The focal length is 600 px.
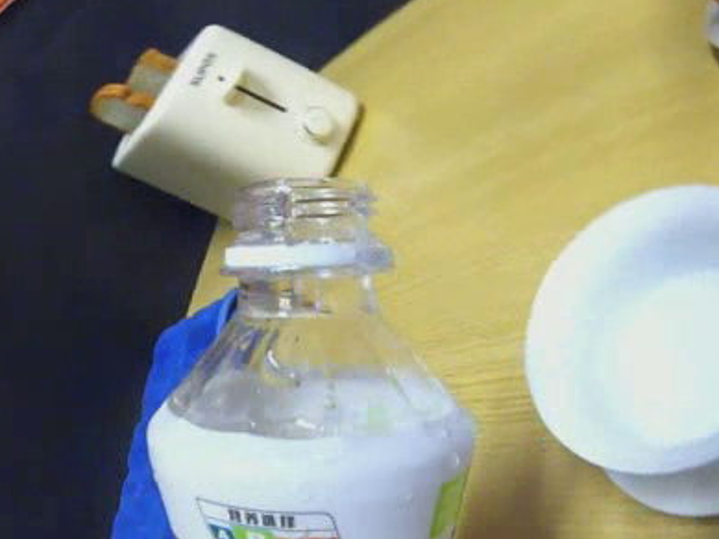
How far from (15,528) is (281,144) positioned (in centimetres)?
42.3

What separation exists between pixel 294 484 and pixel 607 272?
0.152m

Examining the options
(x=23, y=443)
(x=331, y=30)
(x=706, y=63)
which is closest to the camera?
(x=706, y=63)

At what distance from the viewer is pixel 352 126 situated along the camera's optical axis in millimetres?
473

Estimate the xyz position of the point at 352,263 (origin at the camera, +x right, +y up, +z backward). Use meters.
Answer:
(-0.001, 0.001, -0.099)

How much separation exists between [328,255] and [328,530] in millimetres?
50

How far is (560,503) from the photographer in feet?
0.602

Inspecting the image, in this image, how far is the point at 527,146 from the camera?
275 mm

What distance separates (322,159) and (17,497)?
408 millimetres

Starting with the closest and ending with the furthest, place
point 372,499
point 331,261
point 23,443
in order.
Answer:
1. point 372,499
2. point 331,261
3. point 23,443

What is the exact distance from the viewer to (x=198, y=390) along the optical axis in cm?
9.1

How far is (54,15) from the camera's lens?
0.551 metres

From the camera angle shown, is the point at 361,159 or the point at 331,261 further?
the point at 361,159

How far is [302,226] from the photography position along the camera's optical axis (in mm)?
100

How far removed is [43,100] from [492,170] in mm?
471

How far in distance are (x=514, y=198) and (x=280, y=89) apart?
247mm

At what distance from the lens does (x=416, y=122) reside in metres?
0.389

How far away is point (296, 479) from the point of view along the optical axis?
0.075m

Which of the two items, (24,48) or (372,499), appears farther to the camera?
(24,48)

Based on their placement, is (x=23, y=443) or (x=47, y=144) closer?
(x=23, y=443)

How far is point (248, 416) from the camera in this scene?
0.083 metres

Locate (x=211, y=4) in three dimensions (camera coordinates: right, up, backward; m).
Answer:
(-0.183, 0.412, -0.703)

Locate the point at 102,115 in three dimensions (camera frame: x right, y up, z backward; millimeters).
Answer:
(-228, 170, -491)
